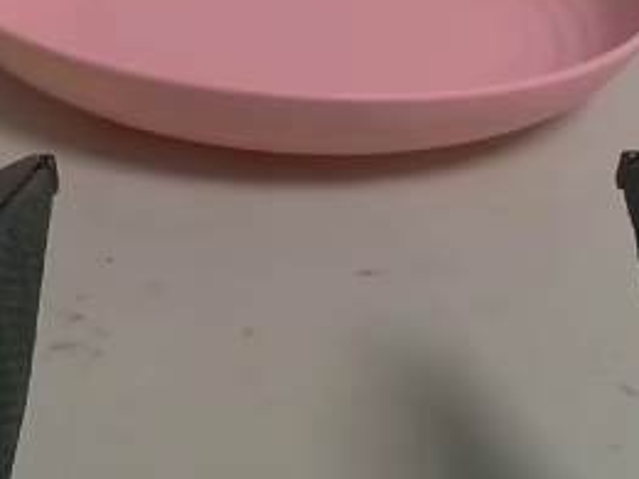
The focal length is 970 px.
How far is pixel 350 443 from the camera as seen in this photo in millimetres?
166

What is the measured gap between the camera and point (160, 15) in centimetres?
26.6

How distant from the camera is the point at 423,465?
0.165 meters

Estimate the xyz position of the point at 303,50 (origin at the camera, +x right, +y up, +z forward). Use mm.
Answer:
(-5, 52, 262)

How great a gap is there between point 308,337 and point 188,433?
3.1 cm

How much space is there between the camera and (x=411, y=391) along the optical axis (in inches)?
6.96

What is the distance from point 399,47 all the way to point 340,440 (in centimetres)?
13.3

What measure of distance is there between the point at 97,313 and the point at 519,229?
0.094 metres

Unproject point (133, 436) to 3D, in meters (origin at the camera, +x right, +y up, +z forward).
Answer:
(-0.031, -0.032, 0.163)

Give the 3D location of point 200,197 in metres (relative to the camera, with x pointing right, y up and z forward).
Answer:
(-0.027, 0.010, 0.214)

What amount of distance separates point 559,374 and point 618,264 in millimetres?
39

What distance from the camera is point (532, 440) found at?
0.171m

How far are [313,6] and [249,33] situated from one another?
2.6 centimetres

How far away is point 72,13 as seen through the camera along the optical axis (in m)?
0.259

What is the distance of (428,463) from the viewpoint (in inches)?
6.49

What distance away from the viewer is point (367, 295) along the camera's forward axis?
195 millimetres

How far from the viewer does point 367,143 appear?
210 mm

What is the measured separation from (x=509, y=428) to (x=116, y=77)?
103 millimetres
